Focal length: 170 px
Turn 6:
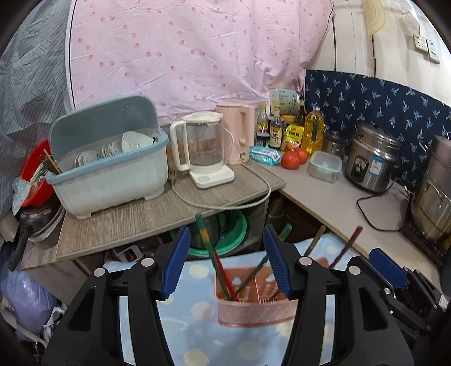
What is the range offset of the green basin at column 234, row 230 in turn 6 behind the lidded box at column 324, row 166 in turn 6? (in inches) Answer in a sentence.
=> That's about 5.0 inches.
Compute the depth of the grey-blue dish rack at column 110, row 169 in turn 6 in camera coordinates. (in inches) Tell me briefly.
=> 14.9 inches from the camera.
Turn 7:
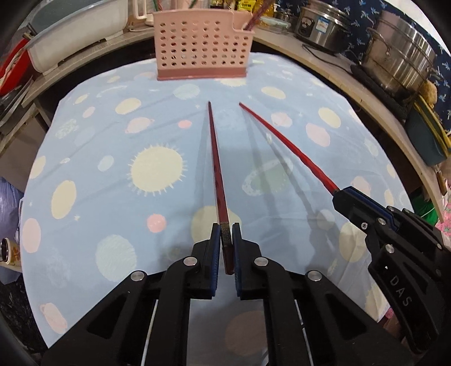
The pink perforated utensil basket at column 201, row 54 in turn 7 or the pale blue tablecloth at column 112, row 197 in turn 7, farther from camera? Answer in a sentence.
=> It's the pink perforated utensil basket.
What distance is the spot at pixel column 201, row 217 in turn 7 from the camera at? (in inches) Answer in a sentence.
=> It's about 6.4 inches away.
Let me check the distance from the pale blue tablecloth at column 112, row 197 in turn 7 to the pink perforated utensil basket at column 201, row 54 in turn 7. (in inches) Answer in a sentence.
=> They're about 11.0 inches apart.
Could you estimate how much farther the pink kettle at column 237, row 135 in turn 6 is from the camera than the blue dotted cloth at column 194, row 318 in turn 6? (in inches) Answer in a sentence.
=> The pink kettle at column 237, row 135 in turn 6 is 15.0 inches farther back.
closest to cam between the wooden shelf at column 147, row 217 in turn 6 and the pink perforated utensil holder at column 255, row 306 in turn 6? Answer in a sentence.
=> The pink perforated utensil holder is in front.
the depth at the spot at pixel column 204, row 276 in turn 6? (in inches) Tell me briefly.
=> Close to 14.3 inches.
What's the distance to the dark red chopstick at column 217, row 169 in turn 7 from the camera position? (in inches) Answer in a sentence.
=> The depth is 6.6 inches.
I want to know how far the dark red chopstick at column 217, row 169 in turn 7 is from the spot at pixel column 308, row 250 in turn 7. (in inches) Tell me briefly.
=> roughly 4.9 inches
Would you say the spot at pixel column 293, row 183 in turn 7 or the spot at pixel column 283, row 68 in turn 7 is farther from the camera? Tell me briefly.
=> Probably the spot at pixel column 283, row 68 in turn 7.
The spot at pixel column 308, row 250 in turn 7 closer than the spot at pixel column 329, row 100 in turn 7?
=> yes
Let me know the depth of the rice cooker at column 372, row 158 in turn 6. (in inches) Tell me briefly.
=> Around 19.6 inches.
